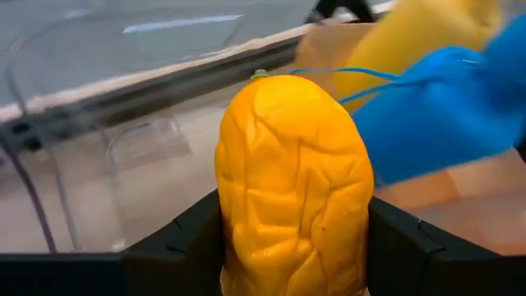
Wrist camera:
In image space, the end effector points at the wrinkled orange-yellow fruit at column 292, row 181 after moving up.
